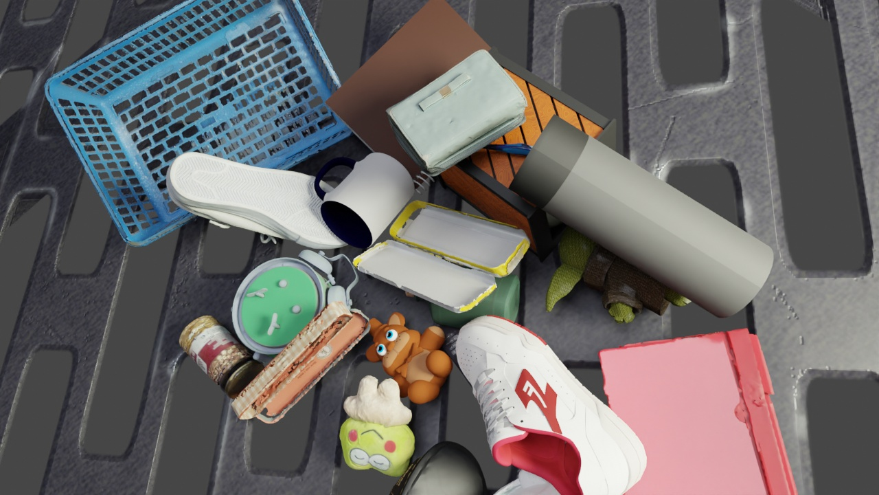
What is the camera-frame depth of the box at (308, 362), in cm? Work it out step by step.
Edges: (246, 419), (356, 309)
Actual span across the view ≈ 18.4 cm
Apparent span = √((356 − 246)² + (419 − 309)²) = 156 px
Focal length ≈ 630 px
Depth = focal length × actual span / apparent span = 630 × 18.4 / 156 = 74.3 cm
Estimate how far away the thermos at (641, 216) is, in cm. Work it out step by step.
Edges: (531, 150), (761, 290)
Actual span across the view ≈ 25.7 cm
Apparent span = √((761 − 531)² + (290 − 150)²) = 269 px
Depth = focal length × actual span / apparent span = 630 × 25.7 / 269 = 60.2 cm
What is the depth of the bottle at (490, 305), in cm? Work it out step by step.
Edges: (433, 321), (520, 288)
Actual span across the view ≈ 10.9 cm
Apparent span = √((520 − 433)² + (321 − 288)²) = 93 px
Depth = focal length × actual span / apparent span = 630 × 10.9 / 93 = 73.8 cm
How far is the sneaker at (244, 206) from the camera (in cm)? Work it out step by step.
Edges: (170, 196), (346, 244)
Actual span across the view ≈ 23.5 cm
Apparent span = √((346 − 170)² + (244 − 196)²) = 182 px
Depth = focal length × actual span / apparent span = 630 × 23.5 / 182 = 81.3 cm
